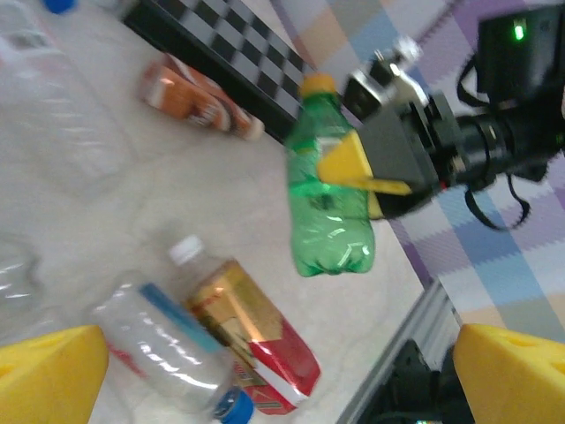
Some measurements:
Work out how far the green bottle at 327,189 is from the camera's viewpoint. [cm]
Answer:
25.4
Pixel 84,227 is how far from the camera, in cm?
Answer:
30.3
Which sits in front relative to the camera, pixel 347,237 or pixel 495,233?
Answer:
pixel 347,237
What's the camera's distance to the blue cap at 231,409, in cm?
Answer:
28.9
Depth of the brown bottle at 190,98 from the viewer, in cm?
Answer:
37.9
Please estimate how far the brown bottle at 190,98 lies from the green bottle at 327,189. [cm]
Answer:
21.2
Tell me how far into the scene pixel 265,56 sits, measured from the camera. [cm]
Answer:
53.5
